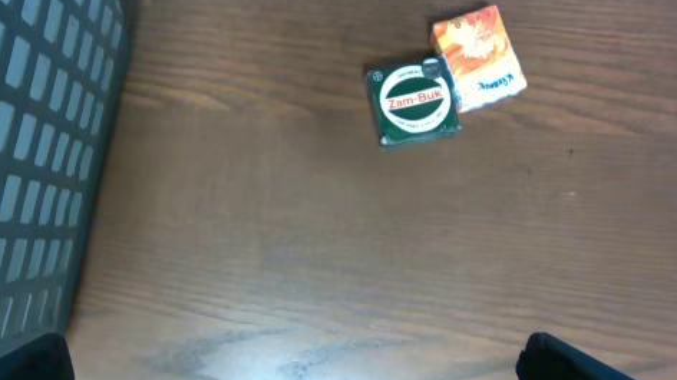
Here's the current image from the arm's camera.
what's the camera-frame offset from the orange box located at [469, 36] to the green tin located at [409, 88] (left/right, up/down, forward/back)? left: 1.9 inches, then down: 1.6 inches, then forward: 0.1 inches
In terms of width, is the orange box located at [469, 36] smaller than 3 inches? yes
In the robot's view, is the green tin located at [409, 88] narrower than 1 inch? no
